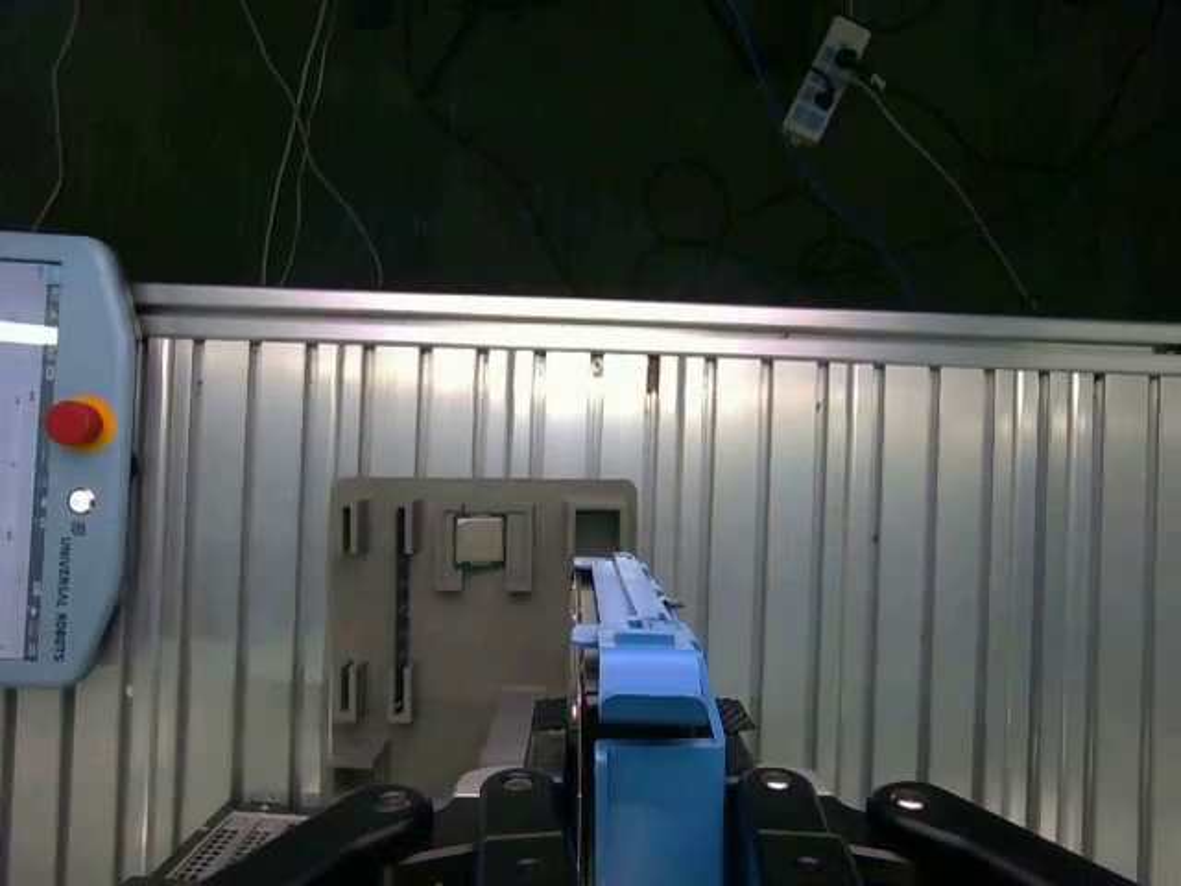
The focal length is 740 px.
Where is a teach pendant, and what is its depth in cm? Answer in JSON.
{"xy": [47, 536], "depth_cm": 47.4}
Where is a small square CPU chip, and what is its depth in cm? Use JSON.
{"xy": [478, 539], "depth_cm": 49.4}
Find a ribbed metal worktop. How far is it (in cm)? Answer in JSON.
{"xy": [923, 556], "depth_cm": 51.8}
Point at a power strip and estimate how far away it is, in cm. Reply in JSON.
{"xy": [827, 78], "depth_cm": 135.2}
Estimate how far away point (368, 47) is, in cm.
135.4
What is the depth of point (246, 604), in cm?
51.2
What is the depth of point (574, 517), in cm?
48.1
